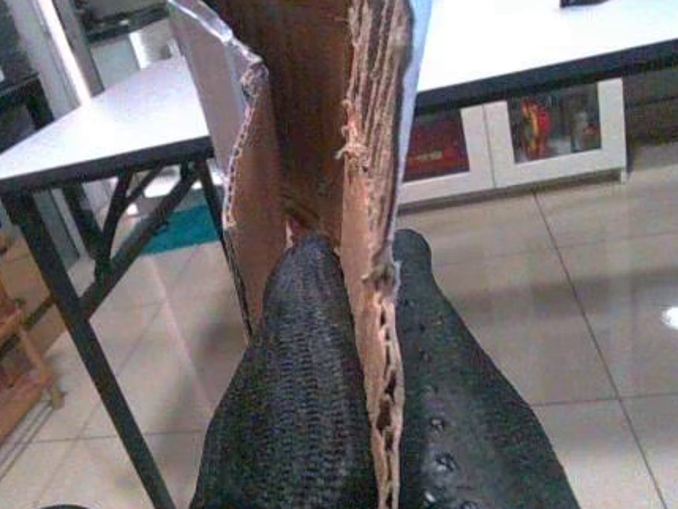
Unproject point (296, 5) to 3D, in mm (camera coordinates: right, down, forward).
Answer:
(-9, -50, 125)

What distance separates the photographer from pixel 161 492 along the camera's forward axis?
3.130 ft

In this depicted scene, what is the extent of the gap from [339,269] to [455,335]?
0.059ft

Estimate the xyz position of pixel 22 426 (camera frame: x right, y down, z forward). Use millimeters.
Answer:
(-698, 379, 1386)

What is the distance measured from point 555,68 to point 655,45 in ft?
0.279

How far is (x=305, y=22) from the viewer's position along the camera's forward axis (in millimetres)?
125

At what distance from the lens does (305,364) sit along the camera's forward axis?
2.62 inches

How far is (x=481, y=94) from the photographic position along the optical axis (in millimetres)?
626

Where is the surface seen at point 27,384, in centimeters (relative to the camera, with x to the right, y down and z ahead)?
(-70.7, 29.6, 142.2)

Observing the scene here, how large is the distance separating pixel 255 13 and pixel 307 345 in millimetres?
86

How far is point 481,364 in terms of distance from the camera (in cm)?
7.1

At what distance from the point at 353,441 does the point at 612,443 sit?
3.525 ft

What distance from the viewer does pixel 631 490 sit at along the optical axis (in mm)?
943

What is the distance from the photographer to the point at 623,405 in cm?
107.4

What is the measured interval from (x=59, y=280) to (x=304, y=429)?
871 mm

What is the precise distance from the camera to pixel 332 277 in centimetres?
7.9

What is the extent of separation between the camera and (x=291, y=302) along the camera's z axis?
7.4 centimetres
